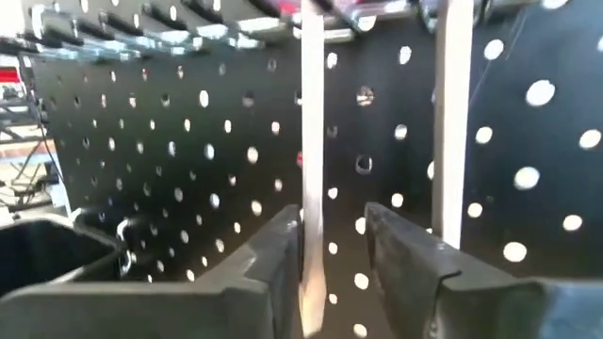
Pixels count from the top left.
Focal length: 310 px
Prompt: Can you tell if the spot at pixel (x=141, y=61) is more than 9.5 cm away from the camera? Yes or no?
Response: yes

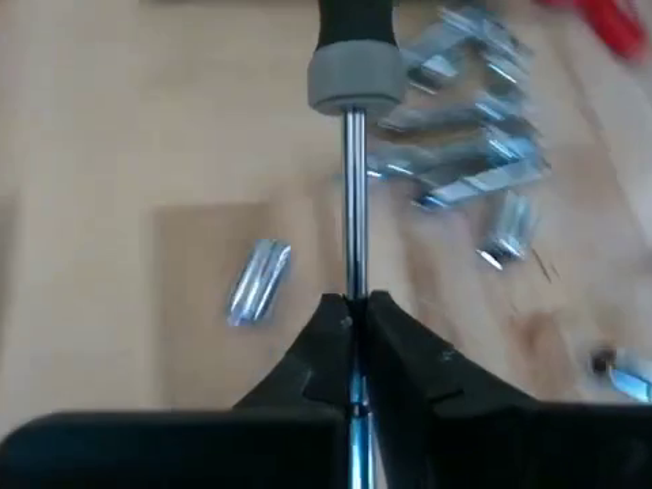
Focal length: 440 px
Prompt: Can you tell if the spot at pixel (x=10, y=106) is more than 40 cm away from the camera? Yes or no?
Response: no

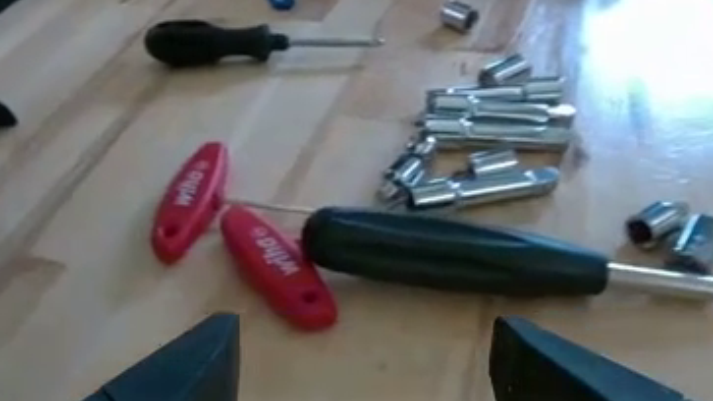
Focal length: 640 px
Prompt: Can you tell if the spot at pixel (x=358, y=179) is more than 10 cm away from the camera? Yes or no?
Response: yes

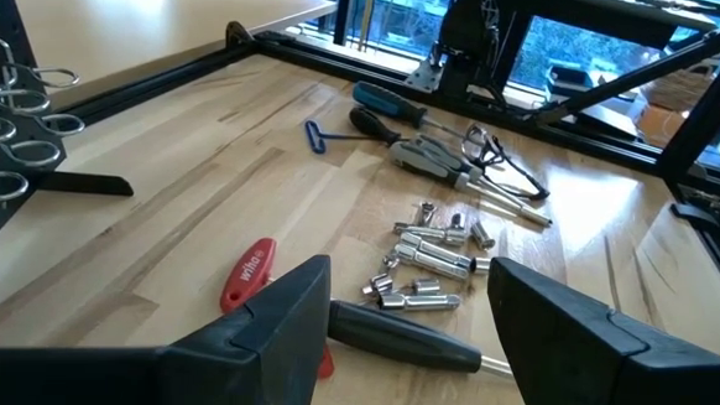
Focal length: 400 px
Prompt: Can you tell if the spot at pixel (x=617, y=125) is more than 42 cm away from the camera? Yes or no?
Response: yes

